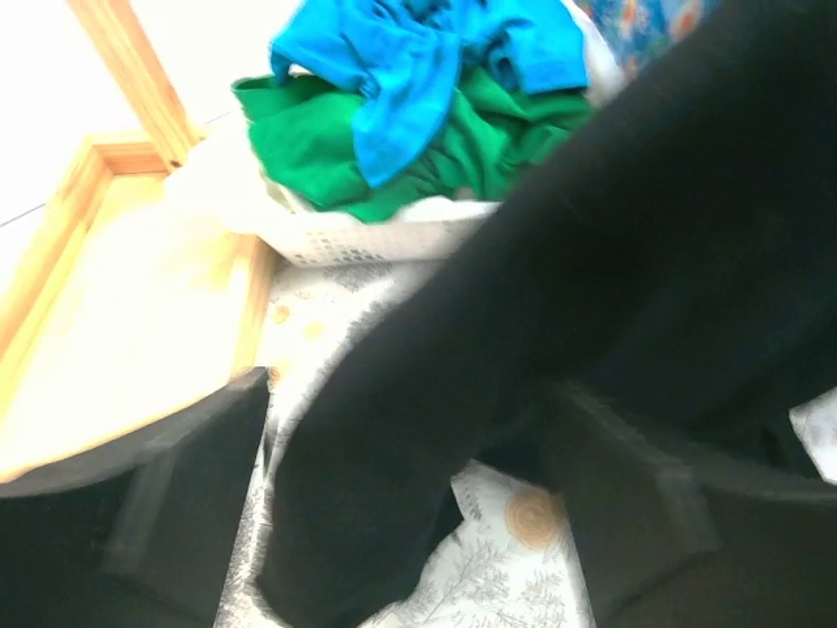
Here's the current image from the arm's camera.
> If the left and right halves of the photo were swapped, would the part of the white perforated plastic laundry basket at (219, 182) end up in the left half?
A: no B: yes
A
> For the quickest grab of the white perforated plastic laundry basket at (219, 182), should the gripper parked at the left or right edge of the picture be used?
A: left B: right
A
